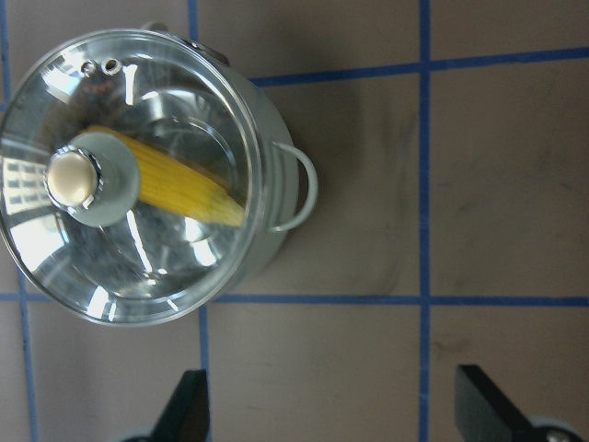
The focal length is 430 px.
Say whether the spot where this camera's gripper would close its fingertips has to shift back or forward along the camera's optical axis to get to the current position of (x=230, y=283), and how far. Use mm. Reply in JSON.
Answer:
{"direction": "forward", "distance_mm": 176}

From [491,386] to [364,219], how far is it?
314 mm

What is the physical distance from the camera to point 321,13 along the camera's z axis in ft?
1.417

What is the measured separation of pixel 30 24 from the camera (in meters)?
0.502

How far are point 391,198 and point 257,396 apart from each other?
0.266 metres

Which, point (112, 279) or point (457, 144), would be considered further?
point (457, 144)

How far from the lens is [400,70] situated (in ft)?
1.381

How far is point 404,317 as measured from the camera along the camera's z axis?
43.9cm

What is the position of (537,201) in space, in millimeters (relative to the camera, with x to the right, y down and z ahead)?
(227, -16, 405)

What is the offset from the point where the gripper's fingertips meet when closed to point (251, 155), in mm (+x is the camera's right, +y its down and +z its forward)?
(-48, -108, 166)

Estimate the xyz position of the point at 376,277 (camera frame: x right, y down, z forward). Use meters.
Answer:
(0.080, 0.062, 0.442)

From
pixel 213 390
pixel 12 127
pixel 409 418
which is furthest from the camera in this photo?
pixel 213 390

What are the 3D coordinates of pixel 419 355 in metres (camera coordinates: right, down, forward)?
(0.123, 0.142, 0.439)

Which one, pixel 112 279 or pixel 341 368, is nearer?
pixel 112 279

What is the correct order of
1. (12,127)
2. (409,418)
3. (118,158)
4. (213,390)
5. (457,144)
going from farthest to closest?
(213,390)
(409,418)
(457,144)
(12,127)
(118,158)

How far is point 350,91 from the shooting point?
43.2 cm

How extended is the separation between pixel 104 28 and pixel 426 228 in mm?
421

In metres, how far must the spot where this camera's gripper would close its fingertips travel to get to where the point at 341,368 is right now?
0.316

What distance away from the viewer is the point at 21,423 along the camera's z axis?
1.799 ft

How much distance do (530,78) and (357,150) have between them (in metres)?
0.173

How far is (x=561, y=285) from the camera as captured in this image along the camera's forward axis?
0.407m

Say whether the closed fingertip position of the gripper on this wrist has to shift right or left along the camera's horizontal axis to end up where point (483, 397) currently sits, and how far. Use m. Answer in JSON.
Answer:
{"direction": "right", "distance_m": 0.043}

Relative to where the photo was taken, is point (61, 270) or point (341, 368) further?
point (341, 368)

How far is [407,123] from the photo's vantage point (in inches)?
16.69

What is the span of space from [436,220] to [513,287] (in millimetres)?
98

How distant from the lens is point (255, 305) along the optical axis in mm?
471

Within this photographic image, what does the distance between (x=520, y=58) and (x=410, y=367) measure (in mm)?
322
